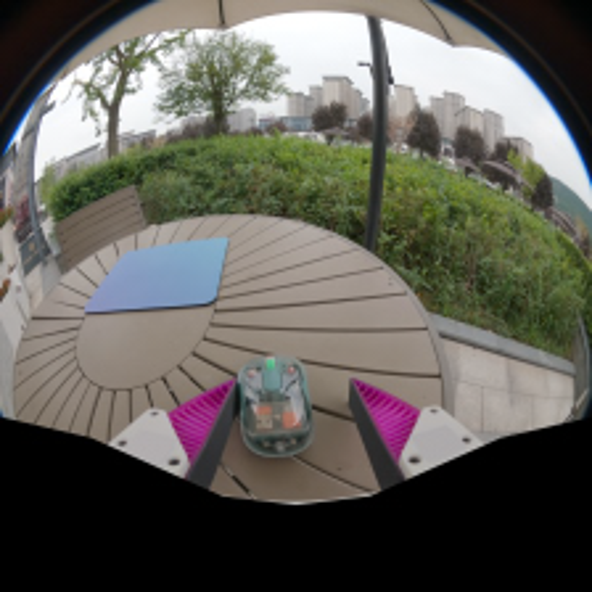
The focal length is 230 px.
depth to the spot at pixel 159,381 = 0.198m
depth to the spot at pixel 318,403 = 0.193m
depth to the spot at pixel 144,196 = 2.176m
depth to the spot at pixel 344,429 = 0.171m
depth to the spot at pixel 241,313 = 0.285m
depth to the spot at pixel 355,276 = 0.352m
